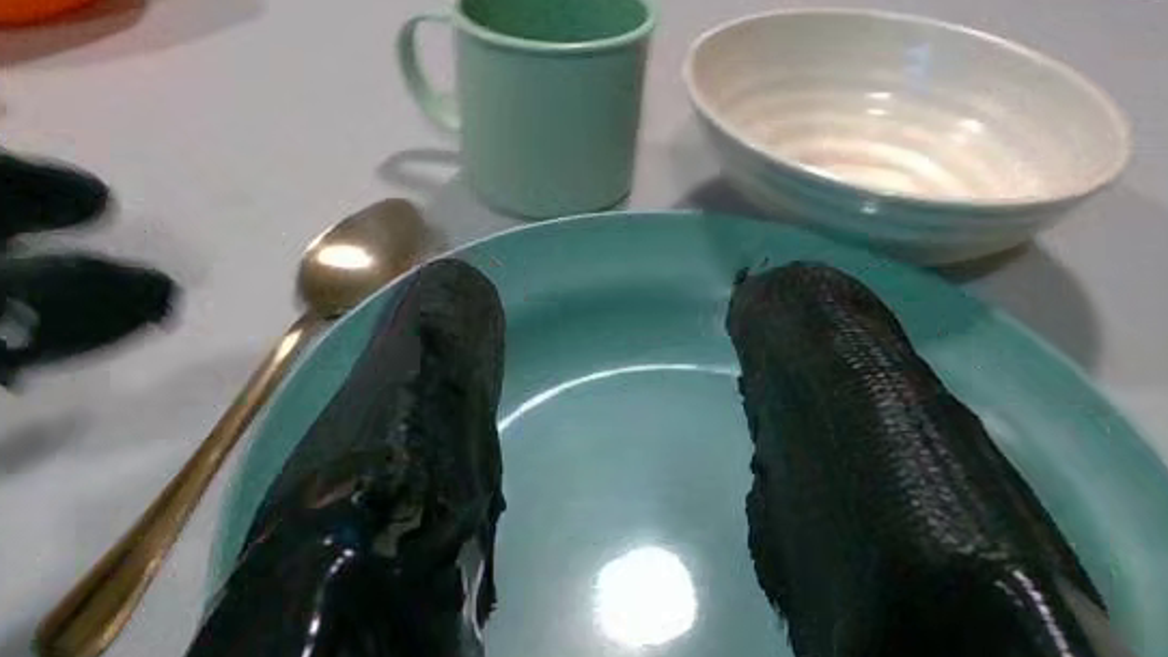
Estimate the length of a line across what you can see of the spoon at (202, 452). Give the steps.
Physical size: about 18.2 cm
Opposite edges: (39, 656), (405, 200)
Apparent size = sqrt((405 - 39)^2 + (656 - 200)^2) = 585 px
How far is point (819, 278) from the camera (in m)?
0.088
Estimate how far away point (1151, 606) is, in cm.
19.1
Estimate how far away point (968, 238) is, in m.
0.271
